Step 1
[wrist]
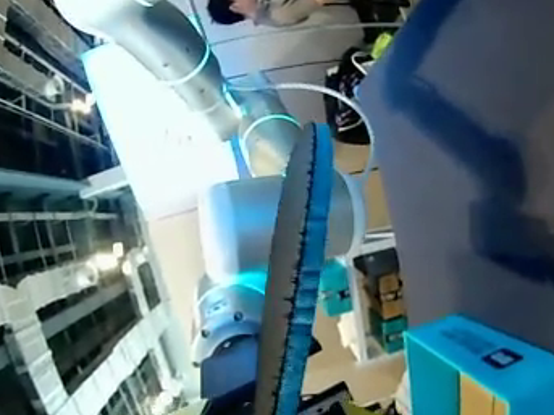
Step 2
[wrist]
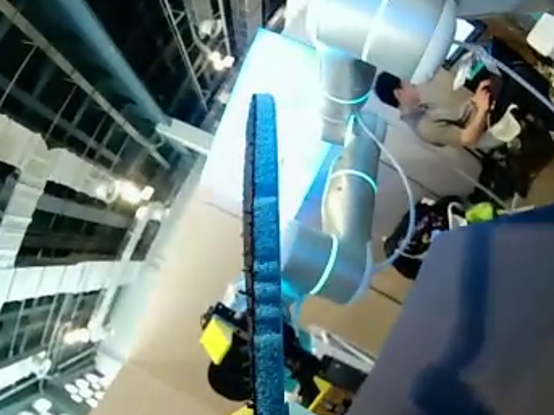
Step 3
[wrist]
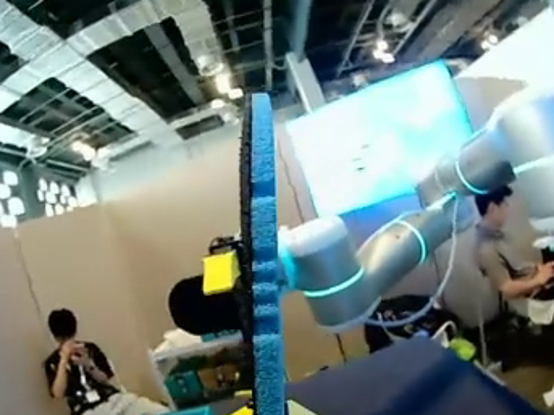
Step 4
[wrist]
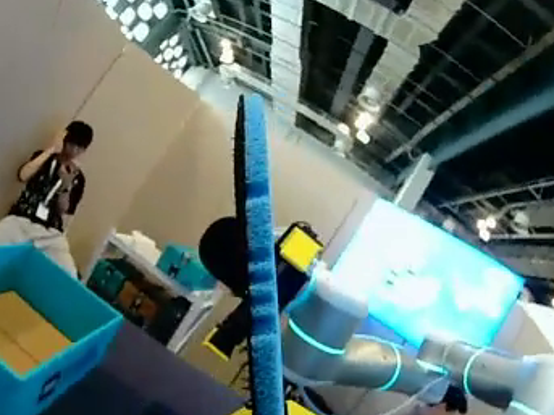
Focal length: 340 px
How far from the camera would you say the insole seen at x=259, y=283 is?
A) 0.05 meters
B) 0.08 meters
B
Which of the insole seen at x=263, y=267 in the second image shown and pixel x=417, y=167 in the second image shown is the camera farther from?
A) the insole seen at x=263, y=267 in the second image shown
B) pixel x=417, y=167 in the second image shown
B
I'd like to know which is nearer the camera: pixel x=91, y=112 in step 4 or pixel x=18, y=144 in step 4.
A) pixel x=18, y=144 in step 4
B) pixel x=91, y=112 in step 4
A
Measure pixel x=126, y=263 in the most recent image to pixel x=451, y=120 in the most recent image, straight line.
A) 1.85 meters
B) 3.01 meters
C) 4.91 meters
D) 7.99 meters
C
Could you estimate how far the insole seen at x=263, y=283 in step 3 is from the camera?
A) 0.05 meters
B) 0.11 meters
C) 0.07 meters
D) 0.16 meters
C
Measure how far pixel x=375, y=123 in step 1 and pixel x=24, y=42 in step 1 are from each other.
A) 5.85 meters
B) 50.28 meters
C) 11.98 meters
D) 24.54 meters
A
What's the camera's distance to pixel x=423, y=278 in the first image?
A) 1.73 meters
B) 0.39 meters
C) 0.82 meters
C
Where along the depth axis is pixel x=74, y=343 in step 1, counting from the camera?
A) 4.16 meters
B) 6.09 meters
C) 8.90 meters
A
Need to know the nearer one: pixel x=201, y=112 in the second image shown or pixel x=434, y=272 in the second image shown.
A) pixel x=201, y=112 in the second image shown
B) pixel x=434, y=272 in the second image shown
B
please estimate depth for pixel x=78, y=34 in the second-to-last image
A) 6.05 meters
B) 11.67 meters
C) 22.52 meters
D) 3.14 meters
D
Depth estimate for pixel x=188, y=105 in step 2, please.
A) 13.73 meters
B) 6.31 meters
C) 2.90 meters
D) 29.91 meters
B
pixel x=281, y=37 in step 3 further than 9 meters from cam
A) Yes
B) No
B
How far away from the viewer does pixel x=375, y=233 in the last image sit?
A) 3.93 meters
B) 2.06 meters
B
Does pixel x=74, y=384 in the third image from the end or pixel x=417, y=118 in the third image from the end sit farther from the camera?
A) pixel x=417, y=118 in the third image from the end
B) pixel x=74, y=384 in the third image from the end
B
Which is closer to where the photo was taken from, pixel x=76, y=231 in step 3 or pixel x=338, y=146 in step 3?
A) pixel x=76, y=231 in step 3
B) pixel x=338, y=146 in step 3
B
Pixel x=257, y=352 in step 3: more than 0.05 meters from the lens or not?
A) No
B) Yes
B
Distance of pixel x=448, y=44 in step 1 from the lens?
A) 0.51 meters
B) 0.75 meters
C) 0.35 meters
A
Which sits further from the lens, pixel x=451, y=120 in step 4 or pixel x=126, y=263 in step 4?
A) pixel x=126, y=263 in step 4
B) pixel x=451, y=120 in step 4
B
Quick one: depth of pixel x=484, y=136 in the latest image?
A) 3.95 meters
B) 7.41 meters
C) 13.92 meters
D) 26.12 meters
A
